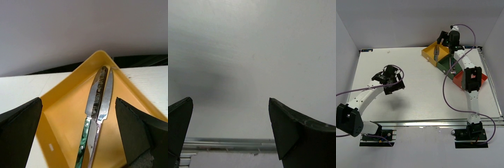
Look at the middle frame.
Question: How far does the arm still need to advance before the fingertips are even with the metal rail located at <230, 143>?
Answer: 0.9 in from the fingertips.

